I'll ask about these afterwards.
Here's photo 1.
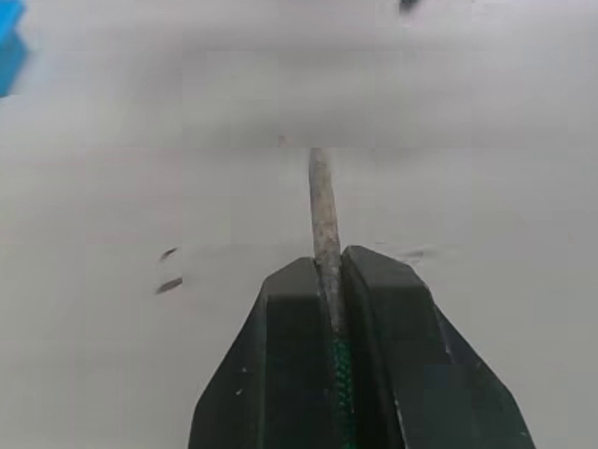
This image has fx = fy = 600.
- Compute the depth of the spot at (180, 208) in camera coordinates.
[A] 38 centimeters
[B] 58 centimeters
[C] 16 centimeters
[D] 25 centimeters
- [C] 16 centimeters
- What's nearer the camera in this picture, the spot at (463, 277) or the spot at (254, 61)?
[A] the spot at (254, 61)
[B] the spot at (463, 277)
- [B] the spot at (463, 277)
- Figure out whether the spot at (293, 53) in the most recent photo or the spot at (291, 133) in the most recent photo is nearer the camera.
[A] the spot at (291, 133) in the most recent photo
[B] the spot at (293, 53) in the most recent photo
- [A] the spot at (291, 133) in the most recent photo
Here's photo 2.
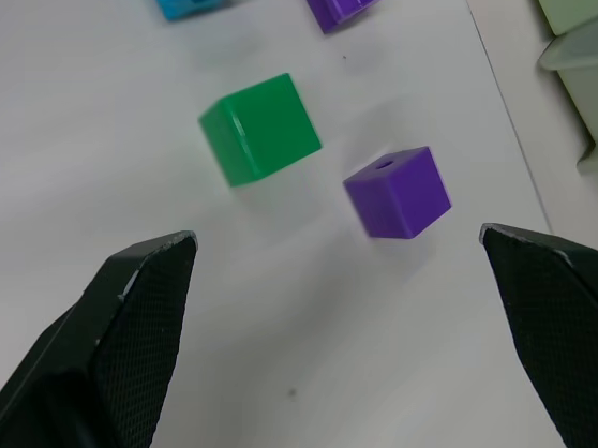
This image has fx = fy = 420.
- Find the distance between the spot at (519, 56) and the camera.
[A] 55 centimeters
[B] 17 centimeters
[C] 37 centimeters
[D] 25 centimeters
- [D] 25 centimeters
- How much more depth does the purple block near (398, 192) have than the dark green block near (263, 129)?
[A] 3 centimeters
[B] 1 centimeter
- [A] 3 centimeters
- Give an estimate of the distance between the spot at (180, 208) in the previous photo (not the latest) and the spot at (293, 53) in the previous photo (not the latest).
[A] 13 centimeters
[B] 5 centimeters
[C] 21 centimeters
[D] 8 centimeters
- [D] 8 centimeters
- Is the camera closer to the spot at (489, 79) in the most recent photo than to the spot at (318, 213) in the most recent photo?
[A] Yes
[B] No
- [B] No
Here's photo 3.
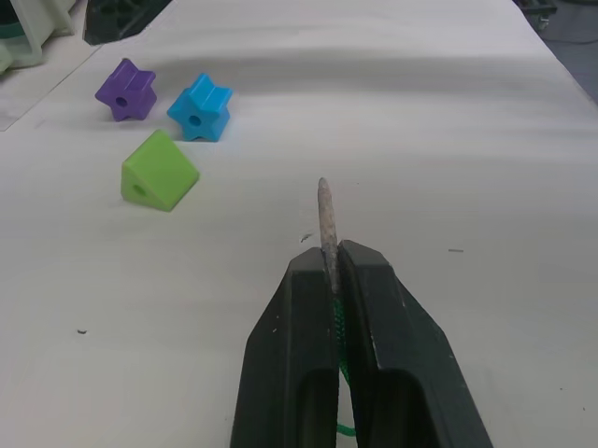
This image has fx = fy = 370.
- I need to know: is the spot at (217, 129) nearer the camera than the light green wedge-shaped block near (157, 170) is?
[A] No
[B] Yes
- [A] No
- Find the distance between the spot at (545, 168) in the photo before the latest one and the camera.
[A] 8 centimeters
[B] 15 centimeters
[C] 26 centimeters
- [C] 26 centimeters
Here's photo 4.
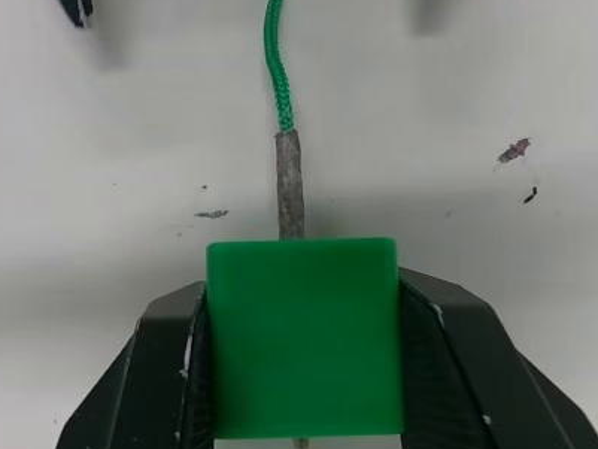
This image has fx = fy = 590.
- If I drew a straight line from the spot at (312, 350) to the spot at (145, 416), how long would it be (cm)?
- 3 centimeters
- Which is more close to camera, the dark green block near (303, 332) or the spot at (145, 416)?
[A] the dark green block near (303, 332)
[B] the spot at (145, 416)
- [B] the spot at (145, 416)
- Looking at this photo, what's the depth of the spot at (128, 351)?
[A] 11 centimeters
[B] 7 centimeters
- [B] 7 centimeters
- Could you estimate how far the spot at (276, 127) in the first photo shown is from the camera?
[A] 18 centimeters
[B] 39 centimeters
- [A] 18 centimeters
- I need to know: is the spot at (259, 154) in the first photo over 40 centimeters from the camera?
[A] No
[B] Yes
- [A] No
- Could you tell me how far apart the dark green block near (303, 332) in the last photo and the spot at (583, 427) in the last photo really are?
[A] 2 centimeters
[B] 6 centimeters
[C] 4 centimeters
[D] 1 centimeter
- [C] 4 centimeters
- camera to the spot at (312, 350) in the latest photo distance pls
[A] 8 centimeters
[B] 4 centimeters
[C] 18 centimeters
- [A] 8 centimeters
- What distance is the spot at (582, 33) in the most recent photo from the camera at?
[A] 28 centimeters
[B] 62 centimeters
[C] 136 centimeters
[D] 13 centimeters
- [D] 13 centimeters
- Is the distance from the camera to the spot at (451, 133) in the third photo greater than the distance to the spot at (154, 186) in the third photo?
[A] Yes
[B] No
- [A] Yes
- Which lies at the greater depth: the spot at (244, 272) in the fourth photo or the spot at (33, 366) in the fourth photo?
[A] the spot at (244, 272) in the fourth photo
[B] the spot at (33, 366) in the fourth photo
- [B] the spot at (33, 366) in the fourth photo
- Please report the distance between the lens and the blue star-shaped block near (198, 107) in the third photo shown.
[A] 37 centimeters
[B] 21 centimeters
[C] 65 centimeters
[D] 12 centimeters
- [B] 21 centimeters
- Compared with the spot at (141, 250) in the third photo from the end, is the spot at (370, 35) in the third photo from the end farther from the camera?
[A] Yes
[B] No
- [A] Yes
